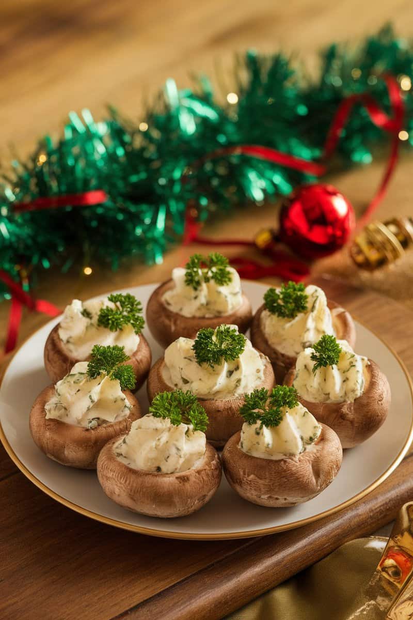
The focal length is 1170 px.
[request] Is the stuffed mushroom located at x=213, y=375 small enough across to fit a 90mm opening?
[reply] yes
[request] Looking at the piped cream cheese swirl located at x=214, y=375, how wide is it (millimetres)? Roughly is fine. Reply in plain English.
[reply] It's about 44mm across.
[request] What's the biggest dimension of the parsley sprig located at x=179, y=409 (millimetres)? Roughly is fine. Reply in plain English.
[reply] 24mm end to end.
